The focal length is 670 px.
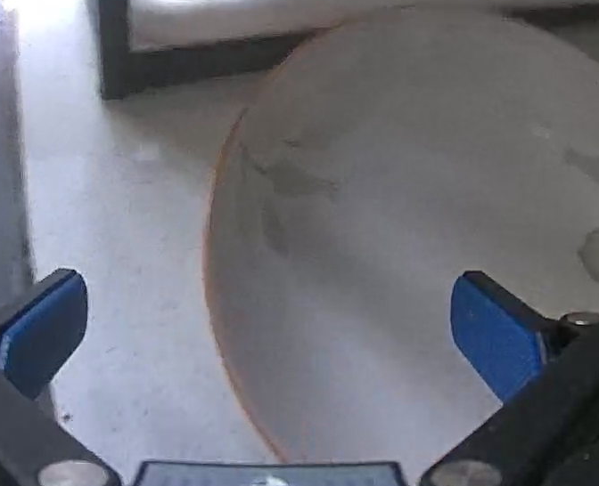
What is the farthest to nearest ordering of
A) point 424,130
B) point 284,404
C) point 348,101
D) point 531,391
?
point 424,130 → point 348,101 → point 284,404 → point 531,391

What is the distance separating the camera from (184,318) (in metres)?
0.201

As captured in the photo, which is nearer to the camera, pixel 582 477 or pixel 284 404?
pixel 582 477

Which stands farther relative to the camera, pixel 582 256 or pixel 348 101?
pixel 582 256

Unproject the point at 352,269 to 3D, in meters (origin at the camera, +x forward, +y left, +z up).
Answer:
(0.218, -0.017, -0.009)

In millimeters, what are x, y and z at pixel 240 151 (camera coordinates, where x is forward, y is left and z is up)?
(187, 17, 26)

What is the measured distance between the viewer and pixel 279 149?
20.2 centimetres

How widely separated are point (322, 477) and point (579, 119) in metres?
0.205

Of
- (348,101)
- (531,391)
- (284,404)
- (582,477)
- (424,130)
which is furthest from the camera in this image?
(424,130)

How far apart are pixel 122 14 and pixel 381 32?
0.275ft

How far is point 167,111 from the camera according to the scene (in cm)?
22.4

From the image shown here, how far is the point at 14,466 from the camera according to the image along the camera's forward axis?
6.5cm

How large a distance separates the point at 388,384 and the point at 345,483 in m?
0.145

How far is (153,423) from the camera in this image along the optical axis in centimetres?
18.8

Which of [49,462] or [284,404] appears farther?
[284,404]

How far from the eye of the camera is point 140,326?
0.198m

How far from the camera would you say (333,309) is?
212 mm

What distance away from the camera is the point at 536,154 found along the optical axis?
24.2 centimetres

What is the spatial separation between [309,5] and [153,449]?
15.8cm

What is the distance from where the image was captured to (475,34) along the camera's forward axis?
220 mm

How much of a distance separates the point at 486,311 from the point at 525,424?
2.07 inches

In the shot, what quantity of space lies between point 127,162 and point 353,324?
9.0cm

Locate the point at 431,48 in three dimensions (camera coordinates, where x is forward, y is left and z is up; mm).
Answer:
(218, -46, 65)
